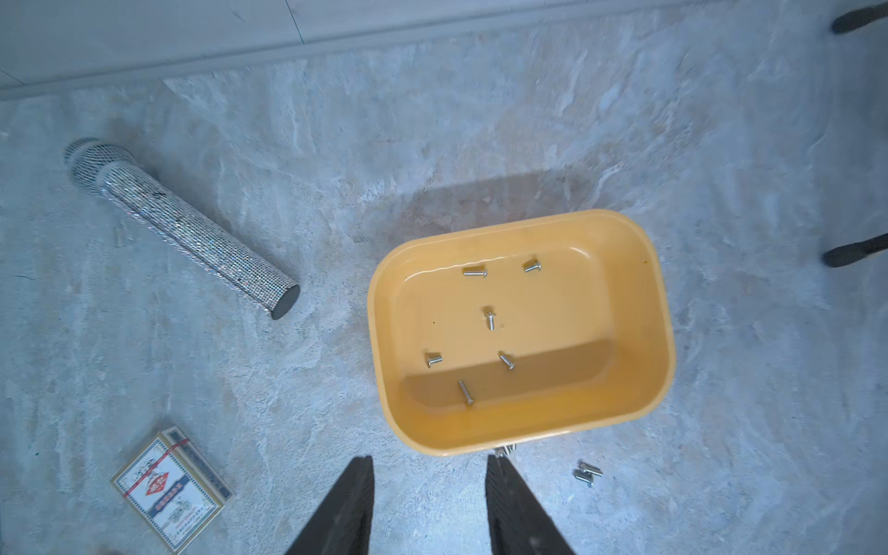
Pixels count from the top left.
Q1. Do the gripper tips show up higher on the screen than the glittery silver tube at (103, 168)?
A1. no

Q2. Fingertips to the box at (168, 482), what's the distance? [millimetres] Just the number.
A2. 316

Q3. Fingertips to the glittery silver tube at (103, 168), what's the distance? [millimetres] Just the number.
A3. 362

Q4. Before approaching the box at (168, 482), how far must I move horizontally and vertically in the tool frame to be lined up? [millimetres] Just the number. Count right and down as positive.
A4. -236, 180

